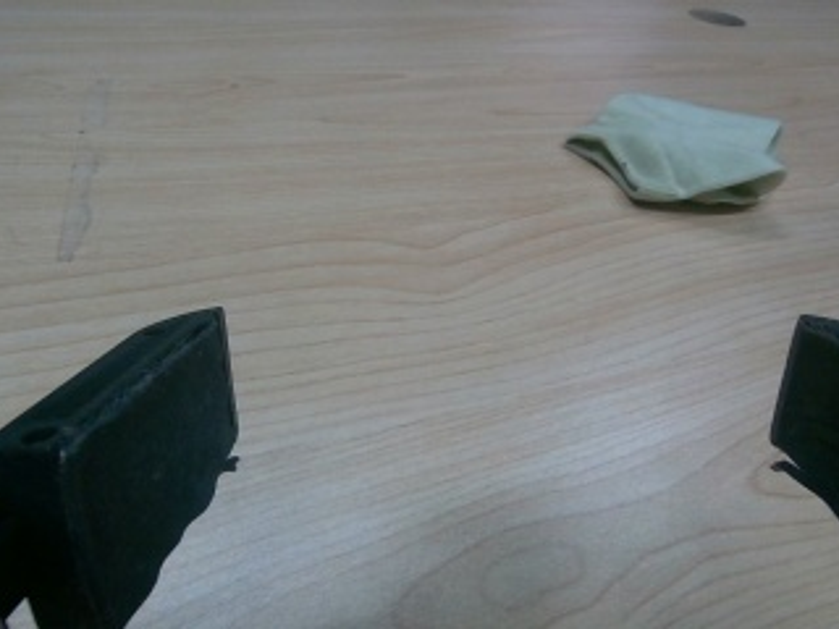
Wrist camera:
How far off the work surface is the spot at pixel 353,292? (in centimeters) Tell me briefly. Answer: It's 0.0 cm up.
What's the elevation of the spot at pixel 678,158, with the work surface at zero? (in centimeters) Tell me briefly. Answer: It's 1.8 cm up.
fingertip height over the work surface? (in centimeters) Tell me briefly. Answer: I'd estimate 4.5 cm.
